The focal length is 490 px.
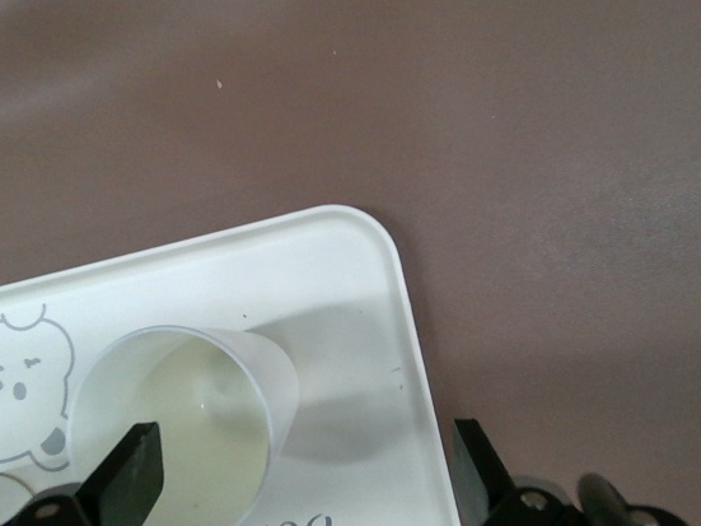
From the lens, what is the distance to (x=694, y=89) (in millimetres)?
231

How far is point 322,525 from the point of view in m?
0.240

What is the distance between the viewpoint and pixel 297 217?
0.242 metres

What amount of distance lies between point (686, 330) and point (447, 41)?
0.584ft

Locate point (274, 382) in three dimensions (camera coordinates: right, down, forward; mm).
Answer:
(-34, 53, 219)

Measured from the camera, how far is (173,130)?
26.5cm

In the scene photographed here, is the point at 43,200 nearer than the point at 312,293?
No

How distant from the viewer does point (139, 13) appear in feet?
0.888

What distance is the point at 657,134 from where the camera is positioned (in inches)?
9.15

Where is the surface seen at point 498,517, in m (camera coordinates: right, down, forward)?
(0.030, 0.051, 0.101)

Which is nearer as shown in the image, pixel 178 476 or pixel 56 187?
pixel 178 476

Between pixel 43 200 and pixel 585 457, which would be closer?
pixel 585 457

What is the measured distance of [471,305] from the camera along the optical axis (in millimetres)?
240

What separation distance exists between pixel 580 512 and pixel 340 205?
163mm

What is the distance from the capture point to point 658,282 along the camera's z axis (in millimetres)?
229

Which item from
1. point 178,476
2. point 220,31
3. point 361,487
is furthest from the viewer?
point 220,31

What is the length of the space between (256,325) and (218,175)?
8.2 cm

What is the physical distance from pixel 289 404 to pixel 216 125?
0.492ft

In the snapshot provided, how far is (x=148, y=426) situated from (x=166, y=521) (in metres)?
0.063

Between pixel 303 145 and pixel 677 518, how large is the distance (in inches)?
8.31

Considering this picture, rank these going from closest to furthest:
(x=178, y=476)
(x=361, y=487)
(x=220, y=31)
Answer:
(x=178, y=476), (x=361, y=487), (x=220, y=31)

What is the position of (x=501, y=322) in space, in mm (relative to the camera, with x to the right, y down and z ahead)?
(72, 28, 238)

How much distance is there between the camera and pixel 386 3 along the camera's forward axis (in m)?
0.253
